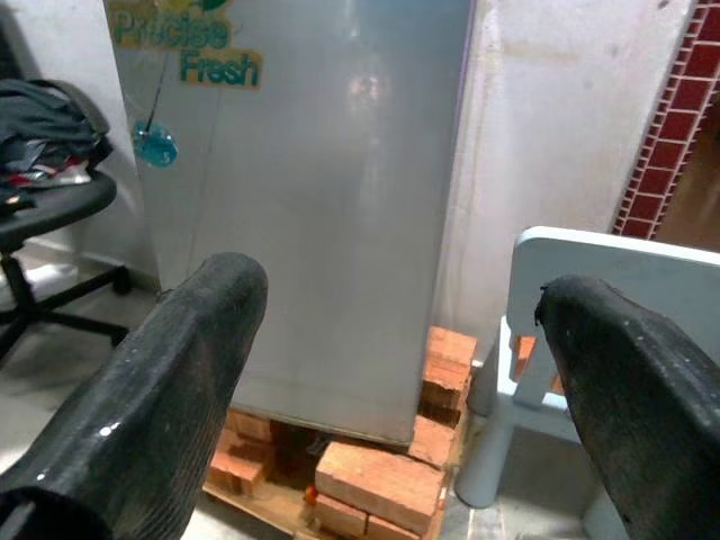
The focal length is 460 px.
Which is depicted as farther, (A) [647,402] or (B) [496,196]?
(B) [496,196]

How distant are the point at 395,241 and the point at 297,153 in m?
0.157

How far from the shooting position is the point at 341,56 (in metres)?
0.469

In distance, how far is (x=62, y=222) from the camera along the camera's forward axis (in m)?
0.978

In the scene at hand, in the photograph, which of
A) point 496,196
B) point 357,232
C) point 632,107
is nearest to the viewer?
point 357,232

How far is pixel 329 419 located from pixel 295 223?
34.8 centimetres

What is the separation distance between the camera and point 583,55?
73.7 centimetres

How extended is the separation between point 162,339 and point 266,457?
0.886m

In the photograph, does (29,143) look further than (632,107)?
Yes

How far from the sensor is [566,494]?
867mm

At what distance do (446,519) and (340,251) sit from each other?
567mm

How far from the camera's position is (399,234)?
0.553 meters

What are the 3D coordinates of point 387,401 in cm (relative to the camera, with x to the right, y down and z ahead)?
(4.2, 20.6, 69.3)

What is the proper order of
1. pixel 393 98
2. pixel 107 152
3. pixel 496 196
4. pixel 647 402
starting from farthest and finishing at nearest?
pixel 107 152
pixel 496 196
pixel 393 98
pixel 647 402

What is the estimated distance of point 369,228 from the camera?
1.831 feet

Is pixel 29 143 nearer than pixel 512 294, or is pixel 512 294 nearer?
pixel 512 294

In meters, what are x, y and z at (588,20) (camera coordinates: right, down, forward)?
(0.363, -0.390, 0.713)

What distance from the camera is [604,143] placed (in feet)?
2.550

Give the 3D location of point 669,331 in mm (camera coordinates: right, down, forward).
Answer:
(49, 10, 71)

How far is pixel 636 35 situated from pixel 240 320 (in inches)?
33.38

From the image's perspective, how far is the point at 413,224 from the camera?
542 mm

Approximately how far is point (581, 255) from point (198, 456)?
56.2 cm

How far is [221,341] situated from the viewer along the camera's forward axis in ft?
0.252
